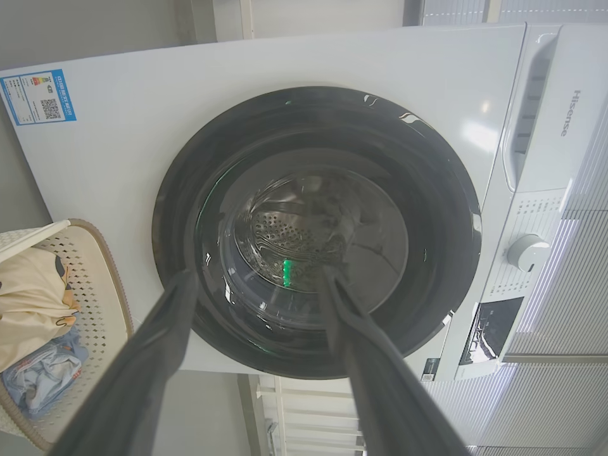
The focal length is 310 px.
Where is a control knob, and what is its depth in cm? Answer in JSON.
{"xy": [525, 251], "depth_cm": 45.0}
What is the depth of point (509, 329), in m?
0.551
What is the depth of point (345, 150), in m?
0.409
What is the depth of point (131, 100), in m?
0.419
